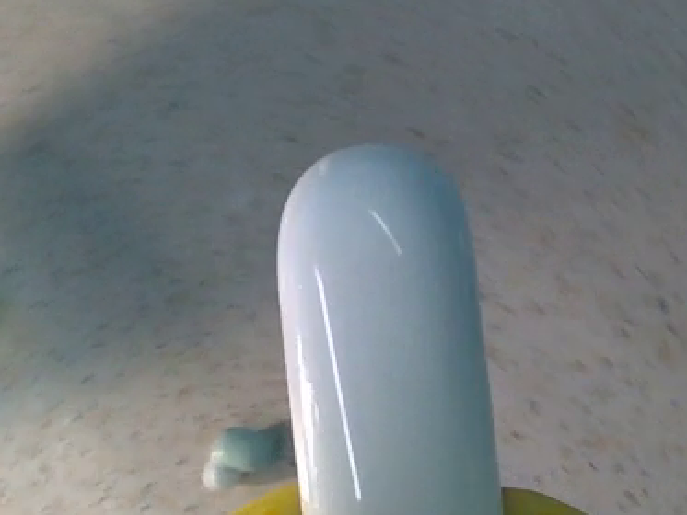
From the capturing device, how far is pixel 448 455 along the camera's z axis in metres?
0.071

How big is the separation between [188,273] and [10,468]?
10.6 centimetres

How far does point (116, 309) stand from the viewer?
1.000ft

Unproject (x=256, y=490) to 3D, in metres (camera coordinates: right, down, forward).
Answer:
(-0.030, 0.081, 0.253)

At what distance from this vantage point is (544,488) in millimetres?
216

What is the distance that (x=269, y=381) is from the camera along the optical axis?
0.871ft

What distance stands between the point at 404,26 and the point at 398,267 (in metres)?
0.243

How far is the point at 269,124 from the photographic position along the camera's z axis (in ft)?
1.005

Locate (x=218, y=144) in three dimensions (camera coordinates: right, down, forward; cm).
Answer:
(-5.3, -4.8, 31.4)

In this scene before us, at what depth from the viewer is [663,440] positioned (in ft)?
0.677

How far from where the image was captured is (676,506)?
19.9cm

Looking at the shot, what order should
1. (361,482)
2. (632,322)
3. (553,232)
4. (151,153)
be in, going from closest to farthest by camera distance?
(361,482)
(632,322)
(553,232)
(151,153)

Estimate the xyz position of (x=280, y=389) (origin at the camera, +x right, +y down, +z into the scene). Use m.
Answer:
(-0.022, 0.048, 0.263)

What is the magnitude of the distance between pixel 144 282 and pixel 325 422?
24.4 cm

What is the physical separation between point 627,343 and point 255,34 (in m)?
0.210

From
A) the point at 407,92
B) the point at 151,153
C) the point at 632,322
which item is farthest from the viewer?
the point at 151,153

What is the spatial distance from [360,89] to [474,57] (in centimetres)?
4.8

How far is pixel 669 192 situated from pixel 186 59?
0.722 ft

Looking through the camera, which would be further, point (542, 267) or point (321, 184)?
point (542, 267)

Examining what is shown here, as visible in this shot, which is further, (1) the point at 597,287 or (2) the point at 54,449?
(2) the point at 54,449

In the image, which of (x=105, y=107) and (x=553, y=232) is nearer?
(x=553, y=232)

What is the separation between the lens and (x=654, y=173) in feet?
0.769

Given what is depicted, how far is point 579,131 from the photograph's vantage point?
250 mm
